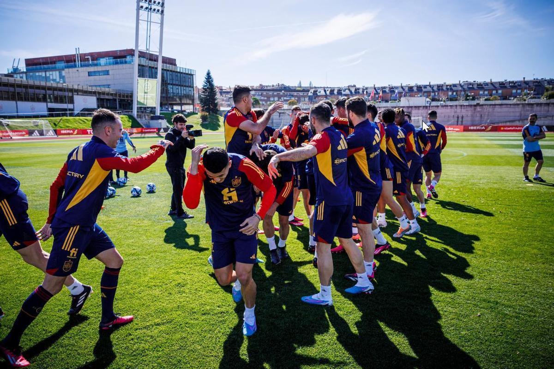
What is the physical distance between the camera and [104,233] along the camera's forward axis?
13.3 ft

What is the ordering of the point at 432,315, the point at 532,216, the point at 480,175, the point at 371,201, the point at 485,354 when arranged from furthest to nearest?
the point at 480,175 → the point at 532,216 → the point at 371,201 → the point at 432,315 → the point at 485,354

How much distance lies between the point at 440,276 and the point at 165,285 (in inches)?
185

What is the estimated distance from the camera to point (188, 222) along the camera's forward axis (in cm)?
841

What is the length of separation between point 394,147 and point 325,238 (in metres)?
3.82

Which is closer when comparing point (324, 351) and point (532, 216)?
point (324, 351)

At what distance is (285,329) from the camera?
13.0ft

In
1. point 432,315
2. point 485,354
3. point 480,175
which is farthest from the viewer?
point 480,175

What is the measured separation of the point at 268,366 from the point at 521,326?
3288 mm

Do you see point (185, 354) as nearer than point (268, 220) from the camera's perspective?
Yes

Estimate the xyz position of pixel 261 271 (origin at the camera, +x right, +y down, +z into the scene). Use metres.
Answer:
(-0.30, 1.63, 5.60)

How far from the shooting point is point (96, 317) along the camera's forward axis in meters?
4.21

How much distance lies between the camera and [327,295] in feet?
14.6

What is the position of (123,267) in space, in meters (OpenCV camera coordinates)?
(-2.88, 1.55, 5.59)

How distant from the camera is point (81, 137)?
1641 inches

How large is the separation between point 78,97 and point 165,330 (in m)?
75.4

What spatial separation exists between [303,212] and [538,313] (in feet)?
19.4

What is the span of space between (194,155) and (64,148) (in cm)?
2989

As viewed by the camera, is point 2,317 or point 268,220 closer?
point 2,317

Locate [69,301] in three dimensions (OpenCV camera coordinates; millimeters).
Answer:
(-3185, 1796, 4582)

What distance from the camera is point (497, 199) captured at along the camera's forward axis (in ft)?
32.7

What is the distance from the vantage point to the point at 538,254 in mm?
5883

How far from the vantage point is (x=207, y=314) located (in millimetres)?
4227
